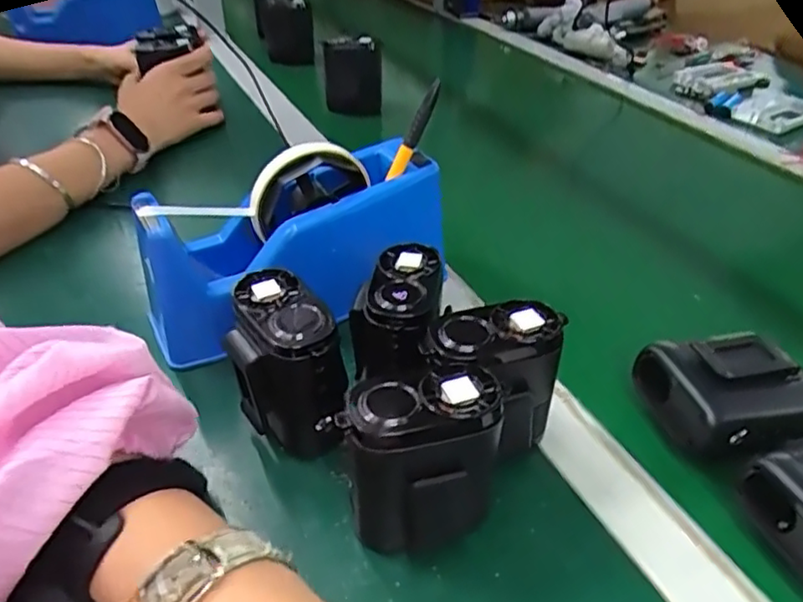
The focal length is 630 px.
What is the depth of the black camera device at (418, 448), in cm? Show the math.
Opposite edges: (416, 372), (416, 552)
Physical span ≈ 8.2 cm
Span in the image = 552 − 372 = 180 px
Distance from the camera = focal length × physical span / span in the image = 630 × 8.2 / 180 = 28.7 cm
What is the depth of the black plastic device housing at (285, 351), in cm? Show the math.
Opposite edges: (262, 269), (313, 458)
Physical span ≈ 10.3 cm
Span in the image = √((313 − 262)² + (458 − 269)²) = 196 px
Distance from the camera = focal length × physical span / span in the image = 630 × 10.3 / 196 = 33.1 cm
